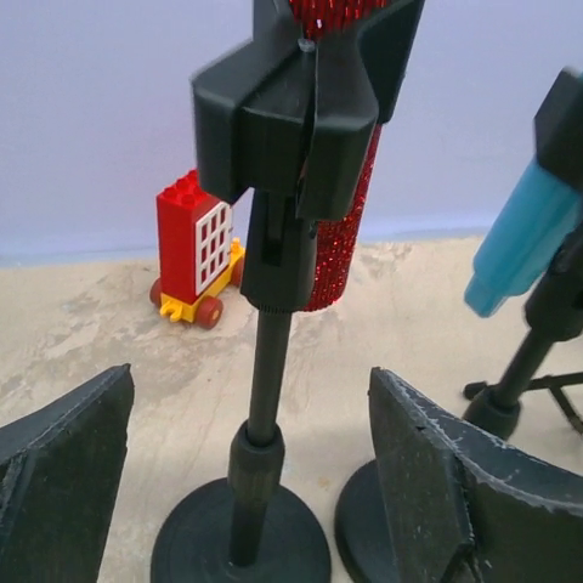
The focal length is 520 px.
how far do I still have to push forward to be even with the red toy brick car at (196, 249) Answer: Around 8.6 inches forward.
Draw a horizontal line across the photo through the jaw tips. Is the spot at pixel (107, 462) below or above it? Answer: In the photo, the spot at pixel (107, 462) is below the jaw tips.
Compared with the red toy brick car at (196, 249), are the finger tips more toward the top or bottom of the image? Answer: The finger tips are nearer the bottom of the image than the red toy brick car at (196, 249).
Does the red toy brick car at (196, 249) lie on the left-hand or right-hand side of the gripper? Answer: The red toy brick car at (196, 249)? left.
